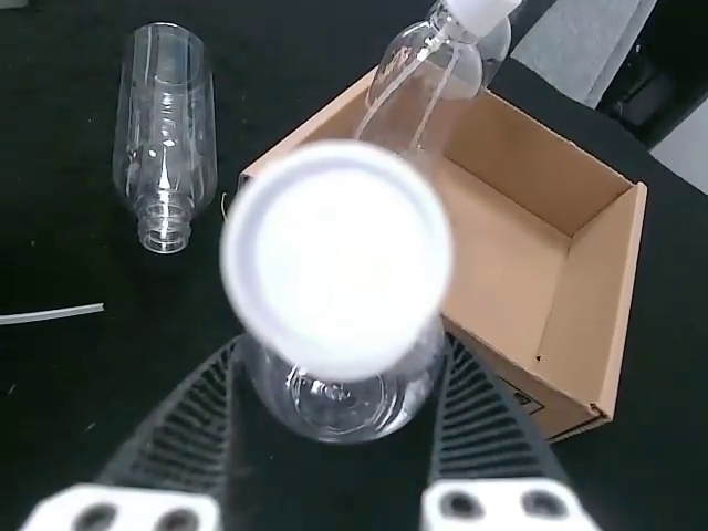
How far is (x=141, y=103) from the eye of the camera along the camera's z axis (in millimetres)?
205

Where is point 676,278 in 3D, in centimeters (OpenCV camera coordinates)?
(19.5, 1.1, 29.9)

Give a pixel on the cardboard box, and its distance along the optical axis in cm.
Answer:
(581,300), 22.8 cm

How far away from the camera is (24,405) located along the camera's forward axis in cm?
16.6

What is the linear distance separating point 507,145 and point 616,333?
5.38 inches

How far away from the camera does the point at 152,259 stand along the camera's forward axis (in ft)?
0.676

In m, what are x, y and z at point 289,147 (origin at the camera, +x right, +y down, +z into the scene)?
(-0.022, -0.042, 0.188)

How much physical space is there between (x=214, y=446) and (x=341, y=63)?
10.77 inches

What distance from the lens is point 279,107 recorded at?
0.277 m

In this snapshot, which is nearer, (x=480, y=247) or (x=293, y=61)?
(x=480, y=247)

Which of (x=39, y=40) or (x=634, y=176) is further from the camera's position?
(x=634, y=176)

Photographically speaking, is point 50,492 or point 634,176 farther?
point 634,176

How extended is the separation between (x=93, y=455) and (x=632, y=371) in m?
0.241

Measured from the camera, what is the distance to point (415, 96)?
0.666ft

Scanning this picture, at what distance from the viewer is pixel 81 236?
0.203 metres

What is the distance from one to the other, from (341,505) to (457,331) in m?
0.074

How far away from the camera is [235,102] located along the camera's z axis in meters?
0.269

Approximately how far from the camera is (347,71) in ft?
1.022
